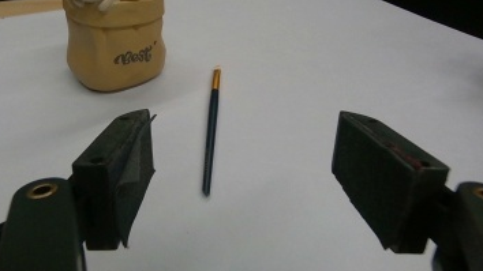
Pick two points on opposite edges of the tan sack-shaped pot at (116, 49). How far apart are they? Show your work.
True size: about 7.2 cm
Opposite edges: (68, 33), (161, 30)
Size in the image = sqrt((161 - 68)^2 + (33 - 30)^2) = 93 px
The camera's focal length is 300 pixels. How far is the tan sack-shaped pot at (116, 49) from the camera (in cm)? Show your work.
Distance = focal length * true size / size in the image = 300 * 7.2 / 93 = 23.2 cm
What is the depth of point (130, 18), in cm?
22.2
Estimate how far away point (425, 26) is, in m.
0.485
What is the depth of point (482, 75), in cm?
37.4
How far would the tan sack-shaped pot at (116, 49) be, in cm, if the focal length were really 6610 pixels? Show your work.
Distance = focal length * true size / size in the image = 6610 * 7.2 / 93 = 511.7 cm
